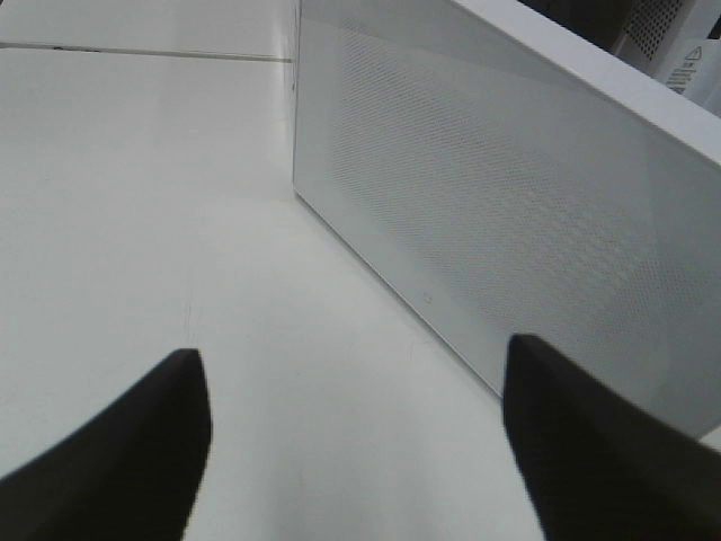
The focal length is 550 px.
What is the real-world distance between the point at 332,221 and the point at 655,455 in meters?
0.431

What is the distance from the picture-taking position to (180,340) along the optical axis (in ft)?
1.392

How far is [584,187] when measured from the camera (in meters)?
0.278

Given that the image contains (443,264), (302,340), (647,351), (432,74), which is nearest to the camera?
(647,351)

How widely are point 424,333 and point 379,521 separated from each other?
146 millimetres

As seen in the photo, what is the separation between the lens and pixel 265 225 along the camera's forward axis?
50.7cm

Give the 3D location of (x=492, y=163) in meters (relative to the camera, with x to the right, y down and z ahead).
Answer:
(0.077, -0.047, 0.319)

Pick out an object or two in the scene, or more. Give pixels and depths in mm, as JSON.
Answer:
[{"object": "door", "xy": [507, 203], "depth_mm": 322}]

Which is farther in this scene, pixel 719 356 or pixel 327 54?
pixel 327 54

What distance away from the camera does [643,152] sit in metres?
0.247

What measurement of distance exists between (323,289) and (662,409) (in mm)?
260

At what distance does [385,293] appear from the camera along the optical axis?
47.2cm

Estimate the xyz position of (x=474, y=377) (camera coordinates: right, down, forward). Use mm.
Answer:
(90, 101, 430)

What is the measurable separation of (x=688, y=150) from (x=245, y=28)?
60.8 cm

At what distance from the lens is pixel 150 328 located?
1.404ft

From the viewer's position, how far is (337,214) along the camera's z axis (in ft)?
1.589

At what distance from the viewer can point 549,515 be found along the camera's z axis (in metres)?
0.101

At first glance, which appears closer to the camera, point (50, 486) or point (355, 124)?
point (50, 486)
